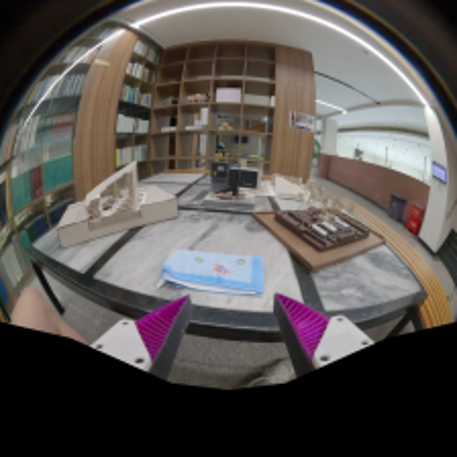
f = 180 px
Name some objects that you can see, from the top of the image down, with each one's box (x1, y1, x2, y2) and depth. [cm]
1. white architectural model: [57, 161, 177, 247], 60.5 cm
2. white architectural model: [271, 173, 308, 200], 131.8 cm
3. brown architectural model: [275, 206, 369, 251], 60.8 cm
4. folded blue cloth: [161, 249, 263, 294], 43.0 cm

